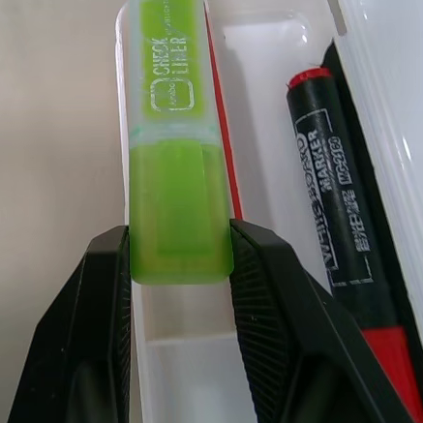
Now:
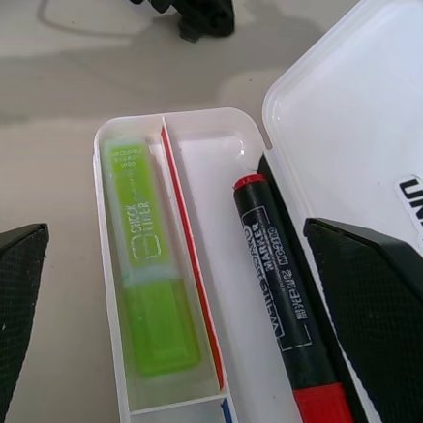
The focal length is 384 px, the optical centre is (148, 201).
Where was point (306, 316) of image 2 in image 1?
[368, 247]
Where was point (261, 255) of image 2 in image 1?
[317, 170]
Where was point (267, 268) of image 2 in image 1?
[323, 187]
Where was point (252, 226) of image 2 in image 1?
[308, 135]
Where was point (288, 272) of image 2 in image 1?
[351, 193]
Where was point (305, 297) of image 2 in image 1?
[369, 225]
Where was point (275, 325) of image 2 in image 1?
[326, 255]
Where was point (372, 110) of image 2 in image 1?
out of view
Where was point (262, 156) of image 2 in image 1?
[331, 44]
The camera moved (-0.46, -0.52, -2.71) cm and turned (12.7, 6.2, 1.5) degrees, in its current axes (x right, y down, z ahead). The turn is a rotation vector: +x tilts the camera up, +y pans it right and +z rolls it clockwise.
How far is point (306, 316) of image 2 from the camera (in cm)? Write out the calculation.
Match in image 1: (368, 247)
Lens distortion: small
Without the rotation = (368, 247) rotated by (-12.7, -6.2, -1.5) degrees = (327, 327)
Parallax in x = 327 - 306 = 21 px
Pixels from centre = 327 - 148 = 179 px
Depth = (focal length * move right - pixels from centre * move ahead) / parallax = (384 * (-0.46) - 179 * (-2.71)) / 21 = (-176.64 - (-485.09)) / 21 = 308.45 / 21 = 14.7 cm
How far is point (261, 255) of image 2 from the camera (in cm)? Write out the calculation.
Match in image 1: (317, 170)
Lens distortion: small
Without the rotation = (317, 170) rotated by (-12.7, -6.2, -1.5) degrees = (270, 251)
Parallax in x = 270 - 261 = 9 px, too small to triangulate
Depth by eye ~ 16.0 cm
